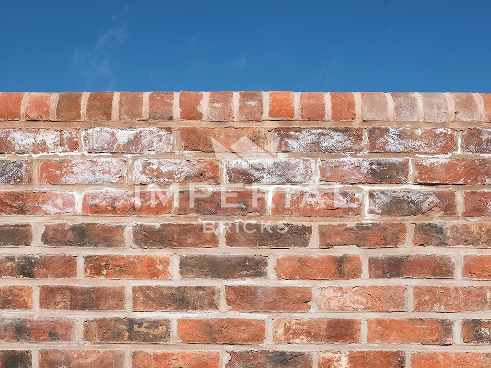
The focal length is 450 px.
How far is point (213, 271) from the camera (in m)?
1.104
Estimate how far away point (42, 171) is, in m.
1.113
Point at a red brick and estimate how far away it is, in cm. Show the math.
Pixel: (221, 330)
Endpoints: (177, 329), (264, 331)
Size in pixels = sqrt((264 - 177)^2 + (331 - 329)^2) = 87 px
True size: about 21.5 cm
Distance from the camera = focal length * true size / size in pixels = 450 * 21.5 / 87 = 111.2 cm
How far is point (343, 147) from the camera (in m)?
1.102
